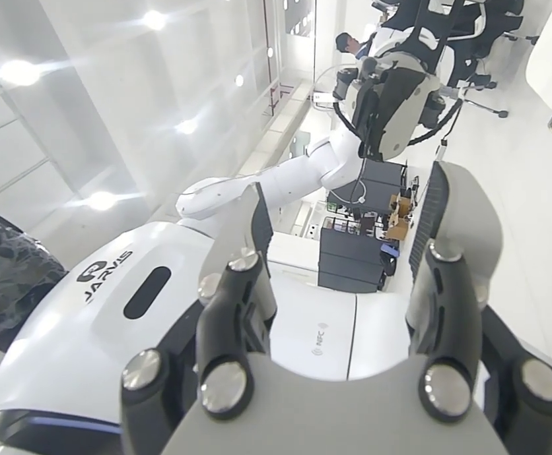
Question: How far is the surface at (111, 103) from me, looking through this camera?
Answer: Maybe 4.39m.

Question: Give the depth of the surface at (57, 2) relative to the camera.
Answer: Depth: 3.62m.

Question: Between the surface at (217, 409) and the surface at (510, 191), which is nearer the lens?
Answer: The surface at (217, 409) is nearer the lens.

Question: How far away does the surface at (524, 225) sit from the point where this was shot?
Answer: It's roughly 1.44m from the lens.

